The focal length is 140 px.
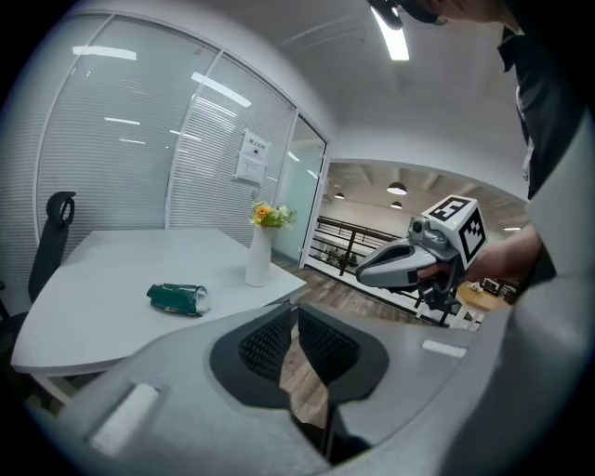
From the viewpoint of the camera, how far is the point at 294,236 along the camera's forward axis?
2.732 metres

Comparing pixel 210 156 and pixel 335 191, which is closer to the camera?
pixel 210 156

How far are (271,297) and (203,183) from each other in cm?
110.6

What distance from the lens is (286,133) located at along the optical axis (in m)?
1.512

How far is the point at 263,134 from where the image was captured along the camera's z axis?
50.80 inches

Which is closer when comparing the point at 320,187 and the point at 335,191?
the point at 320,187

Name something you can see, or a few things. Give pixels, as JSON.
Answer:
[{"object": "table", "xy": [84, 308]}]

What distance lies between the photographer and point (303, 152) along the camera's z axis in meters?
2.400

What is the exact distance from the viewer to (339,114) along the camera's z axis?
7.428ft

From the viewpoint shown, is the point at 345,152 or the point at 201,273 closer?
the point at 201,273

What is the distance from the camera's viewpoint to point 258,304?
426 millimetres

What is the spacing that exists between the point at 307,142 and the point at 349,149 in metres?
0.761

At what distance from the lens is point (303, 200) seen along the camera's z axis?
100.95 inches

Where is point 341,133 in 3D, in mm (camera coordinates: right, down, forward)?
(888, -1987, 2259)

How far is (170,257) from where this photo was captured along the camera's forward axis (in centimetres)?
53.4

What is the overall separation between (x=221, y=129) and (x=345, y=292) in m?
2.536

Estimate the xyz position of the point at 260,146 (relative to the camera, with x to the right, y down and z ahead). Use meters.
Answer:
(-0.370, -0.961, 1.315)

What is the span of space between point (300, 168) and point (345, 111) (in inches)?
62.86
